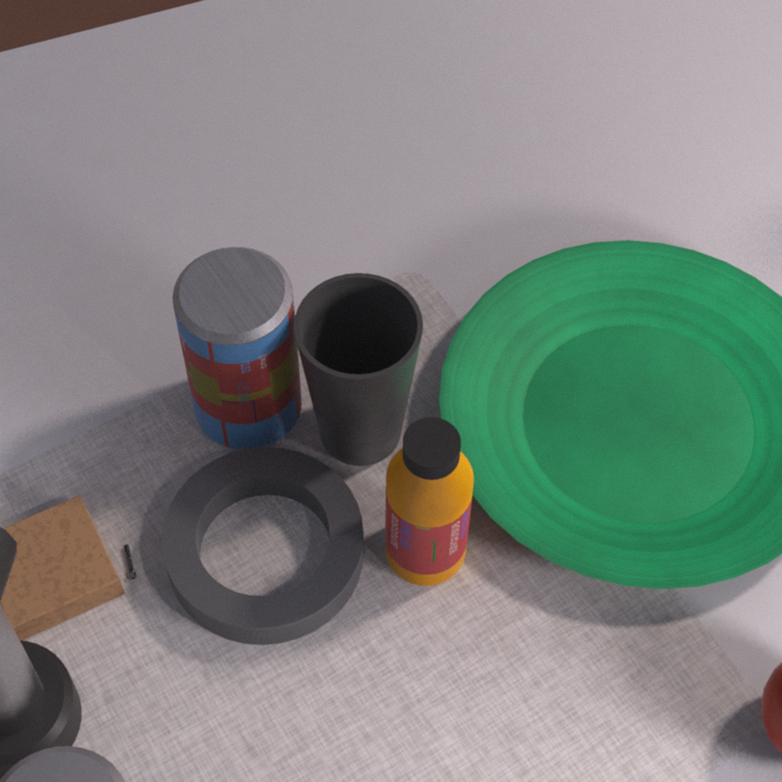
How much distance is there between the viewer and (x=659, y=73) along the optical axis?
1068 mm

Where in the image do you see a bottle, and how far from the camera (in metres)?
(428, 503), 0.774 metres

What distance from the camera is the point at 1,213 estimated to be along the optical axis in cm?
99.5

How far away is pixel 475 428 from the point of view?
0.89 meters

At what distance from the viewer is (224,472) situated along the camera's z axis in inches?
33.95

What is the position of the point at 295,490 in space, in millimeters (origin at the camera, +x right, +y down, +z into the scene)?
(-56, 58, 868)

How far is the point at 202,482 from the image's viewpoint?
859 millimetres

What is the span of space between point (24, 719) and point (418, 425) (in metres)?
0.25

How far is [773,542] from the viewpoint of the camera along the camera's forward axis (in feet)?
2.77

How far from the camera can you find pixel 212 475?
0.86 meters

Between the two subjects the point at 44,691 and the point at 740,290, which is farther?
the point at 740,290

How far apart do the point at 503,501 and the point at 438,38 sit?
0.39 metres

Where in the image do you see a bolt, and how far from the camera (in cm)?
(130, 563), 85.3 cm

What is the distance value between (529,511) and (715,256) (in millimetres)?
240

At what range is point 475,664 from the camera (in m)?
0.83

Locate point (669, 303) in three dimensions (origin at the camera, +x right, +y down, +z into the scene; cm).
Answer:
(17.7, -5.6, 94.7)

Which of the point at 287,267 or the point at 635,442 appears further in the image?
the point at 287,267

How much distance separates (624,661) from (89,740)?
0.973 ft

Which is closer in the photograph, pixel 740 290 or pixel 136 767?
pixel 136 767
